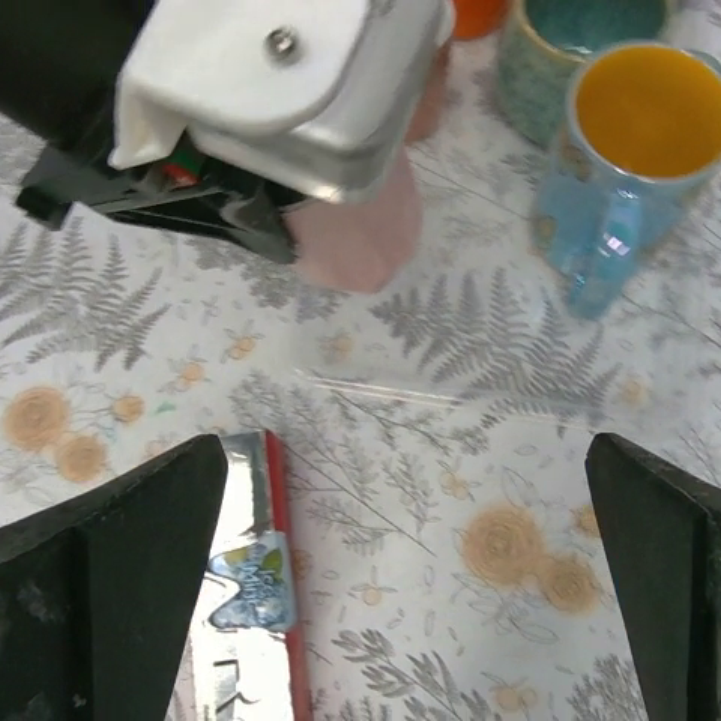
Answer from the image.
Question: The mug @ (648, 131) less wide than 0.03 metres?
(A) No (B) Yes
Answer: A

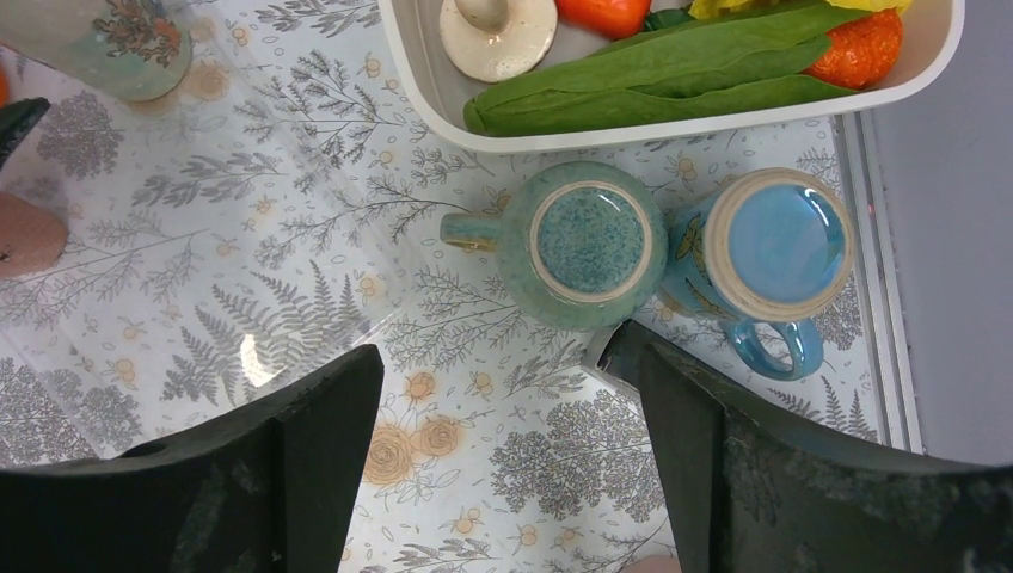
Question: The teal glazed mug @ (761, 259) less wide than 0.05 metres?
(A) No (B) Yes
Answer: A

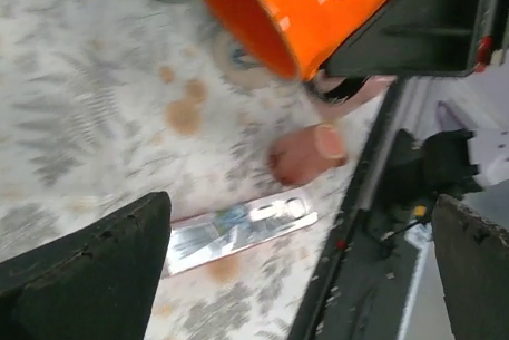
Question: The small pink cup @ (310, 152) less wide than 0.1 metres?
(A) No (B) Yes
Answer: B

